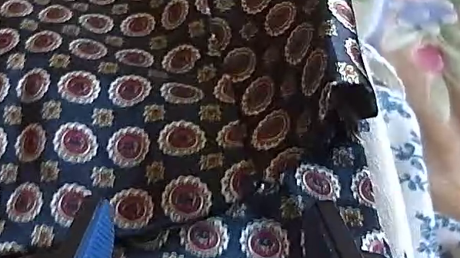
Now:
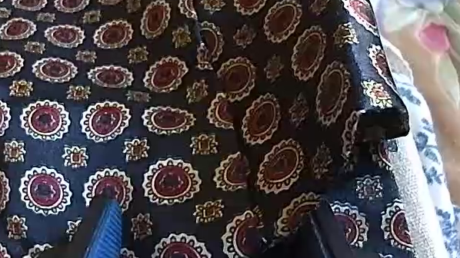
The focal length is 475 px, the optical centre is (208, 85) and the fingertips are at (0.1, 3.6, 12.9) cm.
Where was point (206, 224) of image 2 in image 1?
[209, 170]
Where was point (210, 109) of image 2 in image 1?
[216, 87]
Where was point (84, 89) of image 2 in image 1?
[113, 65]
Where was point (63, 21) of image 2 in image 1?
[95, 10]
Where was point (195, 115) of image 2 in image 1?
[204, 91]
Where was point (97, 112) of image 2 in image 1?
[123, 83]
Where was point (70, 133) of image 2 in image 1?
[99, 99]
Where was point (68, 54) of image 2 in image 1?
[99, 38]
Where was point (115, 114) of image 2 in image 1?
[138, 85]
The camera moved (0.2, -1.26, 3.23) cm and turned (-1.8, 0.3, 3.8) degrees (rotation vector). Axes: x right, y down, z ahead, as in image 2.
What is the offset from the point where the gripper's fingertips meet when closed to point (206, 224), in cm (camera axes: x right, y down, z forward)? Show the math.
In image 1: (209, 170)
Lens distortion: small
Corrected for the turn = (209, 170) rotated by (1.8, -0.3, -3.8) degrees = (212, 155)
Disparity in y = 155 - 224 = -69 px
Pixels from centre = 155 - 85 = 70 px
Depth = (focal length * move down - pixels from centre * move ahead) / disparity = (475 * (-1.26) - 70 * 3.23) / (-69) = (-598.5 - 226.1) / (-69) = -824.6 / (-69) = 12.0 cm
Right of the camera = (x - centre x) * depth / focal length = (206 - 208) * 12.0 / 475 = -0.1 cm
Down from the camera = (y - centre y) * depth / focal length = (224 - 85) * 12.0 / 475 = 3.5 cm
Offset = (right, down, depth) - fingertips = (-0.1, 3.5, 12.0) - (0.1, 3.6, 12.9) = (-0.2, -0.1, -0.9) cm
Between the fingers? yes
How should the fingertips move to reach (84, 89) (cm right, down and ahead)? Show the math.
In image 1: (113, 65)
Lens distortion: small
Corrected for the turn = (113, 65) rotated by (1.8, -0.3, -3.8) degrees = (109, 56)
Disparity in y = 56 - 89 = -33 px
Pixels from centre = 56 - 85 = -29 px
Depth = (focal length * move down - pixels from centre * move ahead) / disparity = (475 * (-1.26) - (-29) * 3.23) / (-33) = (-598.5 - (-93.67)) / (-33) = -504.83 / (-33) = 15.3 cm
Right of the camera = (x - centre x) * depth / focal length = (84 - 208) * 15.3 / 475 = -4.0 cm
Down from the camera = (y - centre y) * depth / focal length = (89 - 85) * 15.3 / 475 = 0.1 cm
Offset = (right, down, depth) - fingertips = (-4.0, 0.1, 15.3) - (0.1, 3.6, 12.9) = (-4.1, -3.5, 2.4) cm
Between the fingers? no
